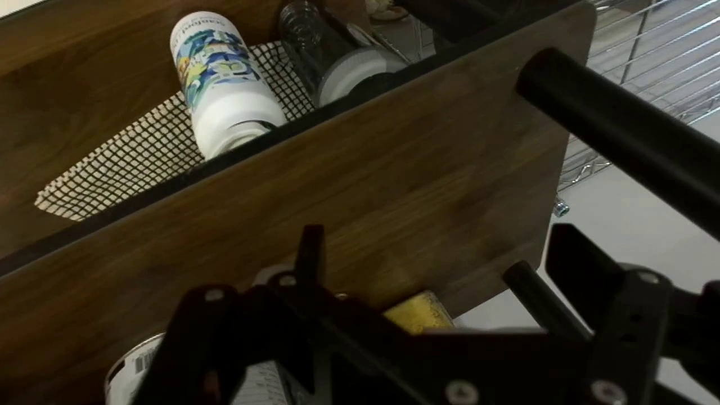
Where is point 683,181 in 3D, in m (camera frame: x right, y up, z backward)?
(0.126, 0.009, -0.162)

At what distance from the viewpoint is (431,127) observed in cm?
22.2

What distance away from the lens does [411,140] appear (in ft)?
0.73

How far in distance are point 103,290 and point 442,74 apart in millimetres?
196

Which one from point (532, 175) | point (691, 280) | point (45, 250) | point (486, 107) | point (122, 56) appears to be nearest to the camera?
point (45, 250)

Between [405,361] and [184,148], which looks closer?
[405,361]

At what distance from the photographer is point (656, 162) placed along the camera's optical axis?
17.0cm

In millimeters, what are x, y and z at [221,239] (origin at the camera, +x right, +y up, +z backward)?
(-72, -18, -212)

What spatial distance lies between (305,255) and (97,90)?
0.46m

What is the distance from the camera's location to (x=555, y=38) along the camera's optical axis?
21.6 cm

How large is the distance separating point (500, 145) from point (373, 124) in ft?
0.33

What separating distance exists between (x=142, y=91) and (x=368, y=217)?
15.04 inches

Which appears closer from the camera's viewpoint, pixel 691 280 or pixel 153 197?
pixel 153 197

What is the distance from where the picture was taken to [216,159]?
190mm

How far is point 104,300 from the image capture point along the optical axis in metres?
0.20

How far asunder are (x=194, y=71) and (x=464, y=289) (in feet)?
1.03

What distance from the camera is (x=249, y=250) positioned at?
22.6 centimetres

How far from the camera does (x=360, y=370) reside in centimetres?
8.4

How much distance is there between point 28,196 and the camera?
511mm

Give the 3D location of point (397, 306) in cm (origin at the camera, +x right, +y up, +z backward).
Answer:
(2.9, -8.4, -33.8)

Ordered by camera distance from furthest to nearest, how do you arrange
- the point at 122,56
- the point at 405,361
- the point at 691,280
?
the point at 691,280 > the point at 122,56 > the point at 405,361

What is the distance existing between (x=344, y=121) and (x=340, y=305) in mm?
117

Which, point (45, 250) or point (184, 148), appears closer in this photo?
point (45, 250)
